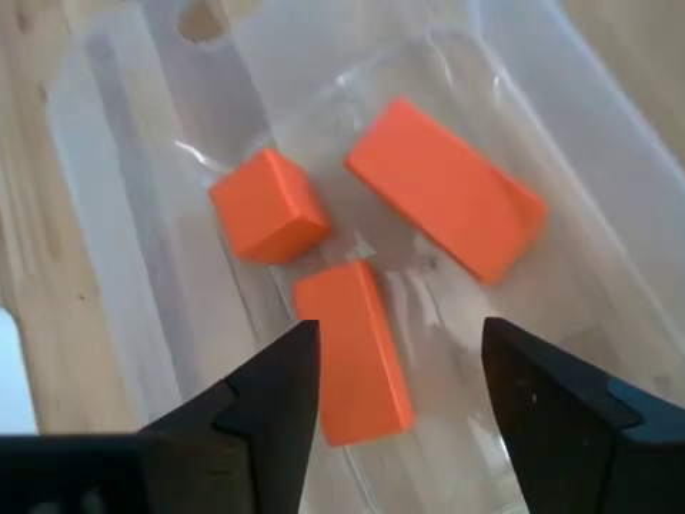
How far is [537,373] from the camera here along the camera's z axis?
77mm

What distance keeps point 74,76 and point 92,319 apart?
0.142 m

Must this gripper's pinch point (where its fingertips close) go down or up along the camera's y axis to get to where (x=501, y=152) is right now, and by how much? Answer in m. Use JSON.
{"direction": "up", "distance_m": 0.059}

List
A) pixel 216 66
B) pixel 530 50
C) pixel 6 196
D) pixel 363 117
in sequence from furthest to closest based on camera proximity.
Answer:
pixel 6 196 > pixel 216 66 > pixel 363 117 > pixel 530 50

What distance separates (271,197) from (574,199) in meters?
0.108

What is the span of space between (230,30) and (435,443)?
0.213 meters

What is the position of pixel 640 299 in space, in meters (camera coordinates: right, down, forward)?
(0.100, 0.014, 0.150)

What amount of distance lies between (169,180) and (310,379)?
0.174m

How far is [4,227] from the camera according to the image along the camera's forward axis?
0.904ft

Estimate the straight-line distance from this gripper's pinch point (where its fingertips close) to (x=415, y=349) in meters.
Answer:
0.070

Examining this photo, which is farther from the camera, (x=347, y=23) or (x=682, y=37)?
(x=347, y=23)

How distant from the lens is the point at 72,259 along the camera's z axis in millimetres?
251

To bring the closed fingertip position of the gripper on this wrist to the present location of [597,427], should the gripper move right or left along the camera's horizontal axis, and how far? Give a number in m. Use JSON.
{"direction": "right", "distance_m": 0.019}

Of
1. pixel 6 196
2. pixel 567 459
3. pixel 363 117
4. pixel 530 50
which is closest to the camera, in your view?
pixel 567 459

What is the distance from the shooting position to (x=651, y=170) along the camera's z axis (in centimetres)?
15.4

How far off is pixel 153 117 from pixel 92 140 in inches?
1.69

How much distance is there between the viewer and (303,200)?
6.89 inches

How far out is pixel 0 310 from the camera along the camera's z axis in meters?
0.257

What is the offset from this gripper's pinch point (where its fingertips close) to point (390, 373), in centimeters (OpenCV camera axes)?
(0.1, 2.1, 4.9)

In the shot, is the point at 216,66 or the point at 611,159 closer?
the point at 611,159

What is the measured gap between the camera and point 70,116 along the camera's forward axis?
0.268 m

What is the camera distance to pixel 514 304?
0.165 m

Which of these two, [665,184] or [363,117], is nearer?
[665,184]

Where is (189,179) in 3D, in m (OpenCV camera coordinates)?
(-0.074, -0.038, 0.229)

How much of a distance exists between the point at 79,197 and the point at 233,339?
0.127 meters

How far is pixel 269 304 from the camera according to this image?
20.3 centimetres

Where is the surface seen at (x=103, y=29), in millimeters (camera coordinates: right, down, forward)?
(-136, -130, 269)
